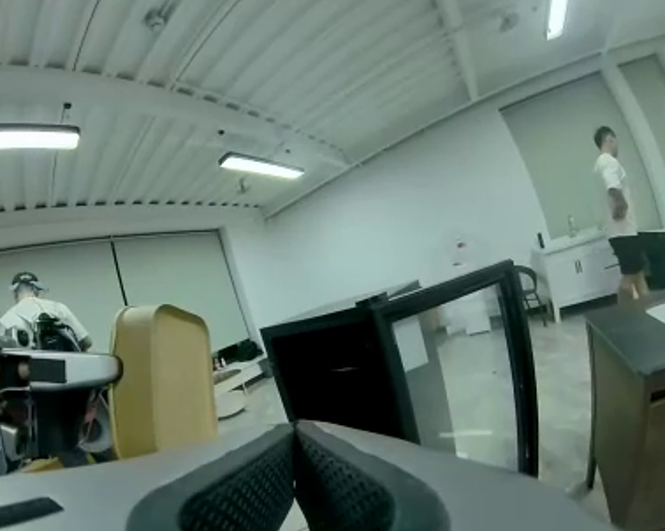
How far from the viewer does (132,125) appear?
188.3 centimetres

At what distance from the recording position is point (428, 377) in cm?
54.0

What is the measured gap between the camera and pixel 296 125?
297.7cm

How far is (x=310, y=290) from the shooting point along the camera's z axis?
4620 millimetres

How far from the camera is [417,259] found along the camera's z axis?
366.7 centimetres

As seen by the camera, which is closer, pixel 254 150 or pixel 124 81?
pixel 124 81

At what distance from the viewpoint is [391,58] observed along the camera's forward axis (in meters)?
2.29

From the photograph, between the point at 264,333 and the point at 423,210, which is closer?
the point at 264,333

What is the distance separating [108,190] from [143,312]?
357.7 cm

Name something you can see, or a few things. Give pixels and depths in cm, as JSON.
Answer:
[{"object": "container", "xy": [162, 375], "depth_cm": 20.0}, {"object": "fridge", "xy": [345, 361], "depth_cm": 71.2}]

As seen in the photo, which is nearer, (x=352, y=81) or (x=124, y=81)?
(x=124, y=81)

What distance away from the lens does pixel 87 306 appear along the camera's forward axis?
2480mm

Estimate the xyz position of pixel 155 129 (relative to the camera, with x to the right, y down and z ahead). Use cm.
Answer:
(-162.2, -133.3, 207.3)

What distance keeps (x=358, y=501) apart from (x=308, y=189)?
4.64 metres

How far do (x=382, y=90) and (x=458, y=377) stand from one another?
10.354 feet

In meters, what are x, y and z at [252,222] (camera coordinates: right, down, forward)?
(-1.473, -0.819, 4.789)

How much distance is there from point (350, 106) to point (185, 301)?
11.331 ft

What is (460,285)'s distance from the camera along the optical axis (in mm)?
547
